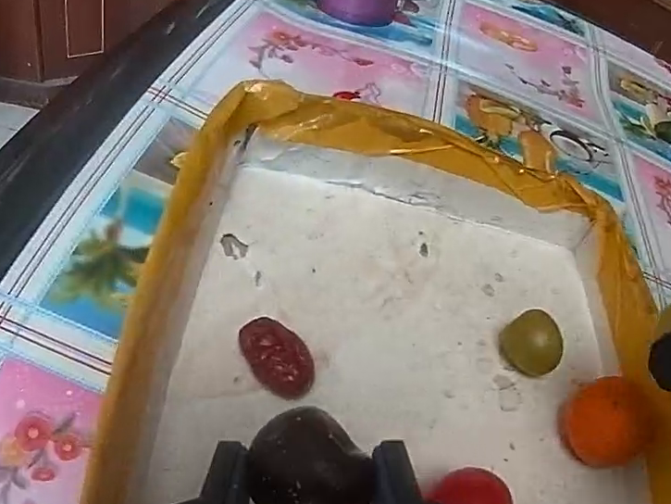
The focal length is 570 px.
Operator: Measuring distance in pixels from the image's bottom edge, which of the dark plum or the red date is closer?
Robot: the dark plum
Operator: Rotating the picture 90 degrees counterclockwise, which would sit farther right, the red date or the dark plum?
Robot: the dark plum
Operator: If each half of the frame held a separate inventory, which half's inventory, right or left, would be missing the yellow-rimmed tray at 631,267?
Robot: left
